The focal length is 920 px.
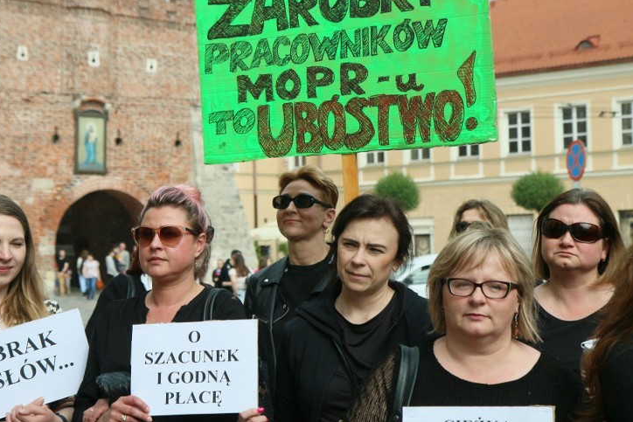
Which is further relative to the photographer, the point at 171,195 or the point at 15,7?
the point at 15,7

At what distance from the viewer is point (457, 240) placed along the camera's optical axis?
304 cm

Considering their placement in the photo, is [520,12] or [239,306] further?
[520,12]

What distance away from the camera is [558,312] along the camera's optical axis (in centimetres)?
400

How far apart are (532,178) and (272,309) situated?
88.4 ft

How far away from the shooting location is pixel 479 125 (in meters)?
4.81

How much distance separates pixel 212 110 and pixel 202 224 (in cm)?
160

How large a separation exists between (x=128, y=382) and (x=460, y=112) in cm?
232

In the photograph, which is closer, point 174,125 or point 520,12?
point 174,125

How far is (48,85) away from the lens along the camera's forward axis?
92.6 feet

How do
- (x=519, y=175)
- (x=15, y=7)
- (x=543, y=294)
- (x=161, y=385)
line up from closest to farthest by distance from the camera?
1. (x=161, y=385)
2. (x=543, y=294)
3. (x=15, y=7)
4. (x=519, y=175)

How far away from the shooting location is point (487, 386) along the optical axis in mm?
2875

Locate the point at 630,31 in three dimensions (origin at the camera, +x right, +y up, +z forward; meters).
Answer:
(10.92, 6.26, 32.15)

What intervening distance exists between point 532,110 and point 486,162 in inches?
99.5

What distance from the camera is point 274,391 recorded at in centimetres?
356

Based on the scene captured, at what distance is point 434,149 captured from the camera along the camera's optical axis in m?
34.9

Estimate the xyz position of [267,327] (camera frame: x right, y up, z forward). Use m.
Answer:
(-0.24, -0.58, 4.56)

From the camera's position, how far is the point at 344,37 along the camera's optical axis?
5113 mm

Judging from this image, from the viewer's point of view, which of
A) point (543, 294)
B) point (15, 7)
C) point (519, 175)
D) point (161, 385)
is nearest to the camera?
point (161, 385)

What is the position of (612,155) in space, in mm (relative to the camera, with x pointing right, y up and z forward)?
(10225, 1904, 31995)

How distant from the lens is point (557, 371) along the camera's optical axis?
2.91m

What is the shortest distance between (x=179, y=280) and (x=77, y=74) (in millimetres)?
26234

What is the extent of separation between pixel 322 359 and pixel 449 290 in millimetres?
682
